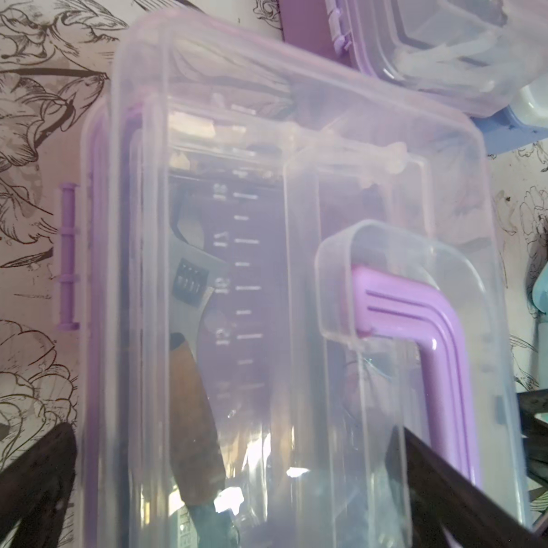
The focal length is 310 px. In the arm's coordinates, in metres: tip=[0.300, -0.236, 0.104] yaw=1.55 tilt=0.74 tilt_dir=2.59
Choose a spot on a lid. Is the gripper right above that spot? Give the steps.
Lid: at (461, 50)
Spot straight below the gripper: (163, 383)
Error right in the picture ≈ 0.145 m
Error up in the picture ≈ 0.179 m
Picture right, in the arm's axes = (cos(yaw), sin(yaw)) = (cos(1.55), sin(1.55)) = (0.021, 1.000)
Picture up, in the arm's axes = (-sin(yaw), cos(yaw)) = (-1.000, 0.021)
Move = error right · picture right + error up · picture up = 0.145 · (0.021, 1.000) + 0.179 · (-1.000, 0.021) = (-0.176, 0.149) m
Target = tip + move = (0.300, -0.236) + (-0.176, 0.149) = (0.124, -0.087) m
Length of the move = √((-0.176)² + 0.149²) = 0.231 m
Lined up (within 0.02 m)? 0.231 ≥ 0.02, so no
